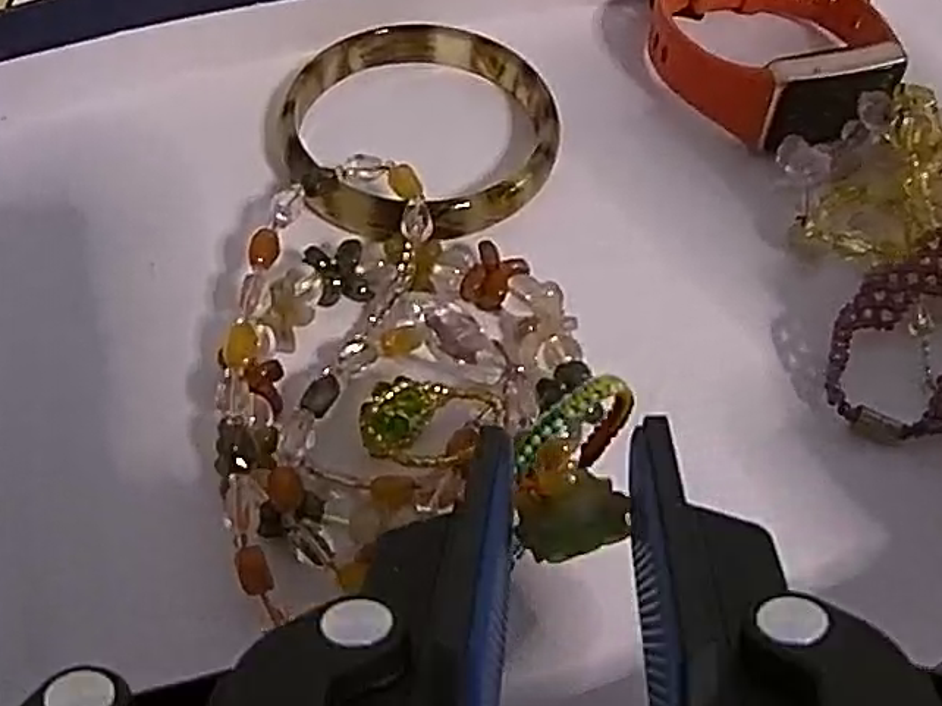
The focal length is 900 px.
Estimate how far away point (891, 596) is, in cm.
14.7
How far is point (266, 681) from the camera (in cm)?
7.0
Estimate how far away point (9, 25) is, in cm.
17.2
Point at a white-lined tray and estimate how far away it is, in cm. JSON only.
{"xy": [100, 173], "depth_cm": 17.9}
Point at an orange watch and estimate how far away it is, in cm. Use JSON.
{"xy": [809, 94], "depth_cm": 20.0}
